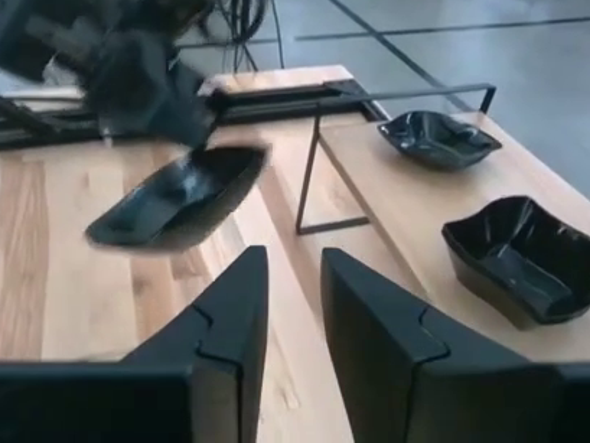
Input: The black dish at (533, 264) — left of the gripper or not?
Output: no
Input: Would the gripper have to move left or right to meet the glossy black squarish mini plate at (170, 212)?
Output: left
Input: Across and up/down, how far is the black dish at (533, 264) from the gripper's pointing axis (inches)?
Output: right: 7.7 in and down: 4.7 in
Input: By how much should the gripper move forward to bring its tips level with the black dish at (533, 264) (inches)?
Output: about 8.0 in
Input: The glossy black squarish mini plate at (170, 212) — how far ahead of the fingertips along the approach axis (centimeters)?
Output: about 11.9 cm
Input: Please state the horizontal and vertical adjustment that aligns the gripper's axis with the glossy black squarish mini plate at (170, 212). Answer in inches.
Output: left: 2.0 in and down: 1.6 in
